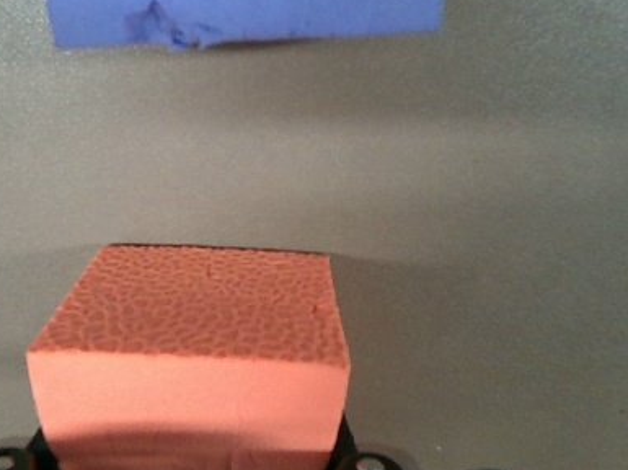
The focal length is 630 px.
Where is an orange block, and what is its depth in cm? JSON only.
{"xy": [190, 368], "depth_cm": 11.3}
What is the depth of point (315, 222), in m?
0.166
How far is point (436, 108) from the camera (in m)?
0.157
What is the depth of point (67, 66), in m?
0.158
